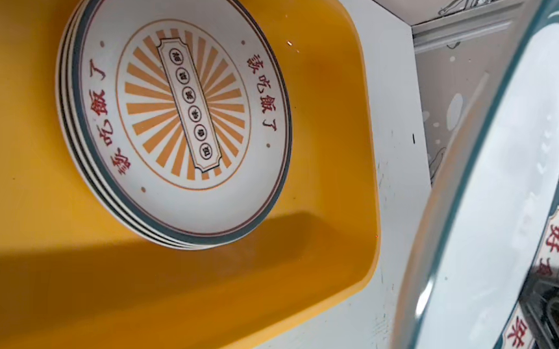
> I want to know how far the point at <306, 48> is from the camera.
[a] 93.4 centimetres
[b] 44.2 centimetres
[b] 44.2 centimetres
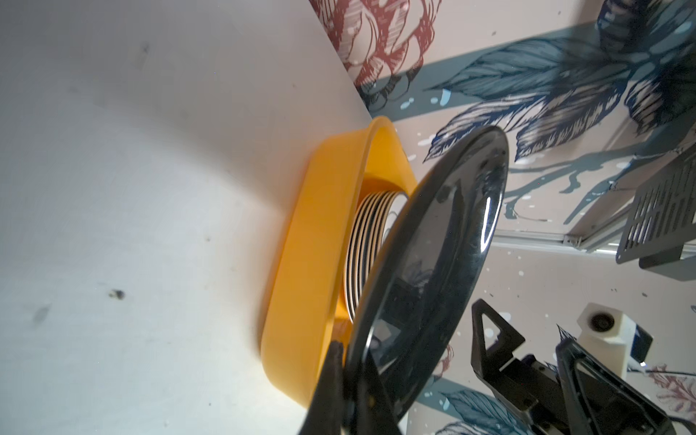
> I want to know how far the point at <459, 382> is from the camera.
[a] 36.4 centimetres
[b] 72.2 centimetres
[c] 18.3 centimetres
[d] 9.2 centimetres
[b] 72.2 centimetres
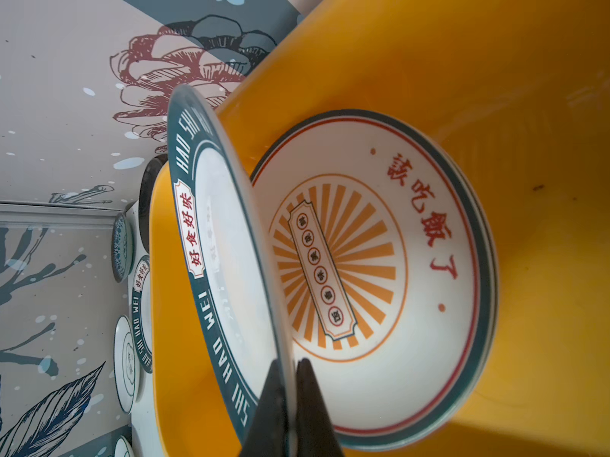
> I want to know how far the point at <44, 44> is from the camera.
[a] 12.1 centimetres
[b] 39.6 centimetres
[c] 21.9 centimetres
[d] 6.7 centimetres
[c] 21.9 centimetres
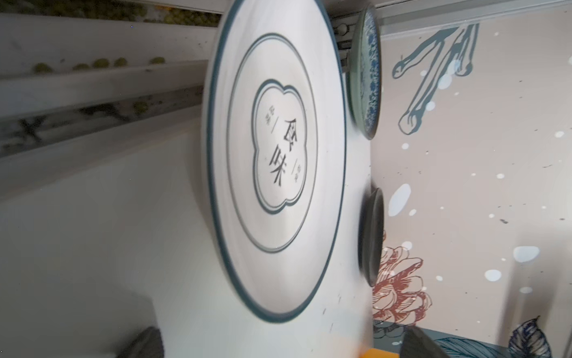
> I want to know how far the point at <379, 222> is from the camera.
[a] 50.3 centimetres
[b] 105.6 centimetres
[a] 50.3 centimetres
